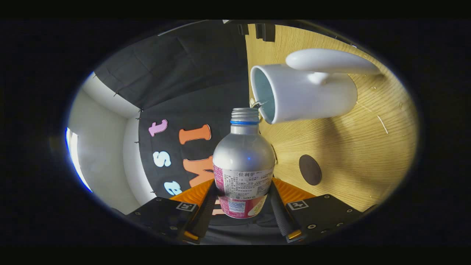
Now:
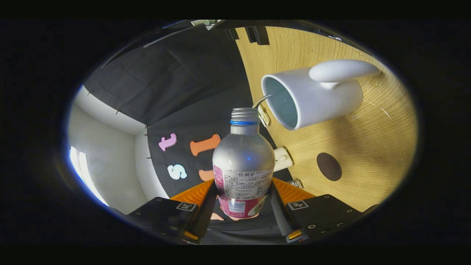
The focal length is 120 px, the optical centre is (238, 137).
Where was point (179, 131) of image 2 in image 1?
[171, 117]
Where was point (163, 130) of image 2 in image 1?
[155, 116]
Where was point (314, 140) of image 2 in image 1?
[299, 141]
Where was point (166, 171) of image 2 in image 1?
[151, 157]
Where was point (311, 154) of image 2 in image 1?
[294, 155]
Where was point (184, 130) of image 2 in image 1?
[176, 117]
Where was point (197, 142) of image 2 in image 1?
[186, 131]
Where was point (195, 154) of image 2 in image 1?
[182, 142]
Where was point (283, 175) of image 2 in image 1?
hidden
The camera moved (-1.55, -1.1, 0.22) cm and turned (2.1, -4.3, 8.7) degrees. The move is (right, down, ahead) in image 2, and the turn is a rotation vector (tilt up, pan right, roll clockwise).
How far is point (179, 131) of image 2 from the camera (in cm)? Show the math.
In image 1: (171, 117)
Lens distortion: too large to triangulate
Depth by eye ≈ 102.1 cm
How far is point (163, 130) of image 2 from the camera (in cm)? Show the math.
In image 1: (155, 116)
Lens distortion: too large to triangulate
Depth by eye ≈ 104.5 cm
